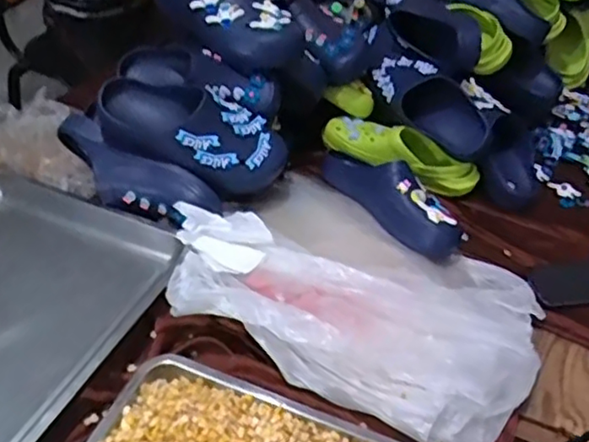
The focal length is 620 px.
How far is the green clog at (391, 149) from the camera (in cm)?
112.4
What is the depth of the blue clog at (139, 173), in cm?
96.3
